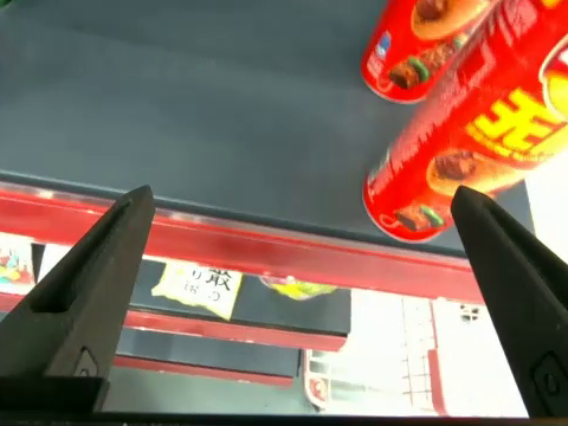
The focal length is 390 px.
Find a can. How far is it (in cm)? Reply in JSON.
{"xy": [549, 71], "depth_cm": 14.3}
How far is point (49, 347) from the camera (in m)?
0.07
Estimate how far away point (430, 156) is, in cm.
20.5
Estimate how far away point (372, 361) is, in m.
1.16
